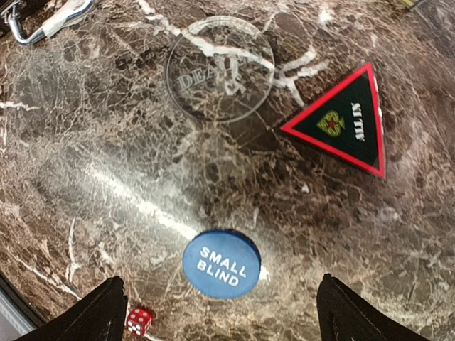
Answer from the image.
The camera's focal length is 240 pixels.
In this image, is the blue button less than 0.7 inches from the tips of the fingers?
No.

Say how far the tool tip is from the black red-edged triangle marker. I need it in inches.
3.8 inches.

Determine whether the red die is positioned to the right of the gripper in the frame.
No.

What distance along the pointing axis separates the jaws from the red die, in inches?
1.1 inches.

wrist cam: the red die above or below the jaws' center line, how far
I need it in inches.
Down 3.1 inches.

